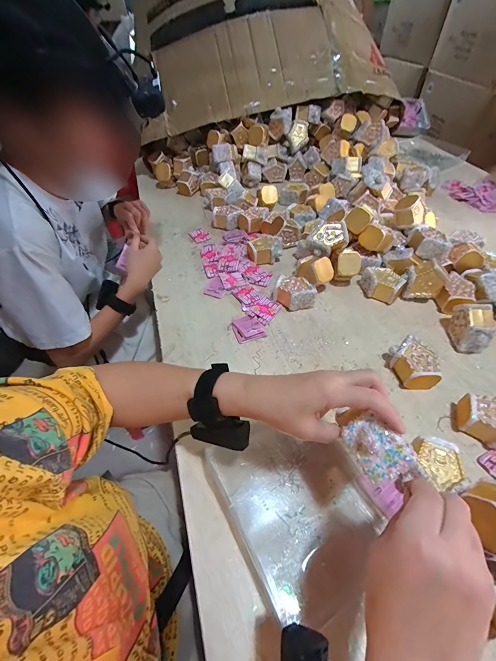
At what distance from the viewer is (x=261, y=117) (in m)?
0.90

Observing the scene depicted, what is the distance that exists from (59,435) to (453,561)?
0.30 meters

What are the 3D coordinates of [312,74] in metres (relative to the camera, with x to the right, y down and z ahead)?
(0.197, -0.777, 0.889)

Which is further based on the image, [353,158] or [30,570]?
[353,158]

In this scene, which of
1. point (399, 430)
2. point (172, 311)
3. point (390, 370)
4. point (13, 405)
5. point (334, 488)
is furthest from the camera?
point (172, 311)

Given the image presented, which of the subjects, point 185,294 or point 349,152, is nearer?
point 185,294

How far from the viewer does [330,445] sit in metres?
0.42

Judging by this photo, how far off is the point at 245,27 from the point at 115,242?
74.6 cm

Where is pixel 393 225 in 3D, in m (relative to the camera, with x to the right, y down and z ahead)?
(0.359, -0.258, 0.723)

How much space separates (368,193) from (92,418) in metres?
0.79

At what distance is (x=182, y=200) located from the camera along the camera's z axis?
946 millimetres

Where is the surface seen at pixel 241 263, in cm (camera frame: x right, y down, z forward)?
(-1.6, -16.1, 69.9)

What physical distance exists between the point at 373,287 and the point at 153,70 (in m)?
0.56

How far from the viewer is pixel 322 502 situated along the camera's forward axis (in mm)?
382

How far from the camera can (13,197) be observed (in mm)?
467

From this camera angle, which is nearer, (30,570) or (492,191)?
(30,570)

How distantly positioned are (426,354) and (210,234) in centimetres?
59.4

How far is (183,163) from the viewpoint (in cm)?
91.6

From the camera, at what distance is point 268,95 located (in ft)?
2.99

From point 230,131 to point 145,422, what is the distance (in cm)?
93.5

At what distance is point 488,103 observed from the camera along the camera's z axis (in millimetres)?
1539

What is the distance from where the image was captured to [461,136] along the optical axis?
1.68 metres

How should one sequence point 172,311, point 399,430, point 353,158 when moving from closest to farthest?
point 399,430, point 172,311, point 353,158
